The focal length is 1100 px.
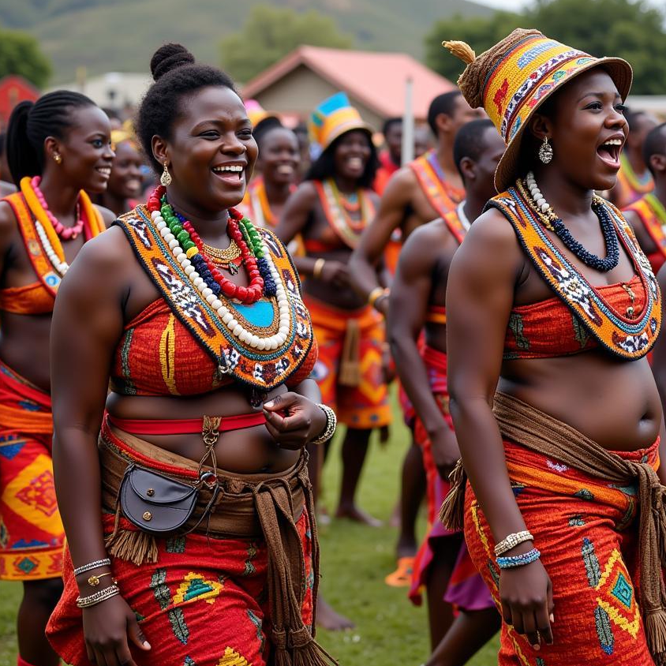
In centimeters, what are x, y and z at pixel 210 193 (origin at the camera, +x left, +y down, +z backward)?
(35, -40, -312)

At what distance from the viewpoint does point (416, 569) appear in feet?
16.3

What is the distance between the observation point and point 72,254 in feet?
14.6

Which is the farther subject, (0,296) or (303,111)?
(303,111)

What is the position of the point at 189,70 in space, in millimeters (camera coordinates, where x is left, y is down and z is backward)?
(417, -764, -3188)

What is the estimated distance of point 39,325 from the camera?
436 centimetres

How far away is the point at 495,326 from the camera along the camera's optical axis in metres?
2.97

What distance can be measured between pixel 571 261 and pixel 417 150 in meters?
11.9

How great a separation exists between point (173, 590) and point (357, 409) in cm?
474

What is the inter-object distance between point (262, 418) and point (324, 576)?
3.85 m

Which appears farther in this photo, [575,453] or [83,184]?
[83,184]

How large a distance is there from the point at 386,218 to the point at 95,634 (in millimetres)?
3816

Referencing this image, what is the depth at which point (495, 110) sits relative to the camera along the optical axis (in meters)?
3.23

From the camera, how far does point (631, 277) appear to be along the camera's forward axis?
3216mm

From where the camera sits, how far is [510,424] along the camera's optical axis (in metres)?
3.08

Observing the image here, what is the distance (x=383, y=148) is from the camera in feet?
67.6

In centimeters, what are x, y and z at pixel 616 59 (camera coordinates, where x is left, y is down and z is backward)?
(-78, -75, -299)

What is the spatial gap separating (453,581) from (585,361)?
6.07 feet

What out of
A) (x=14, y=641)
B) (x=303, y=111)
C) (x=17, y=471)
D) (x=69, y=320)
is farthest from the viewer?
(x=303, y=111)

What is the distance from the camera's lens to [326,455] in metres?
7.97

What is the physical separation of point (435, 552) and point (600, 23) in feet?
219

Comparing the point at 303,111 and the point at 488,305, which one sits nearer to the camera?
the point at 488,305

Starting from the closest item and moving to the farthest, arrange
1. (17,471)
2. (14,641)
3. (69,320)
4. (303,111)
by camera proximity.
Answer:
(69,320)
(17,471)
(14,641)
(303,111)
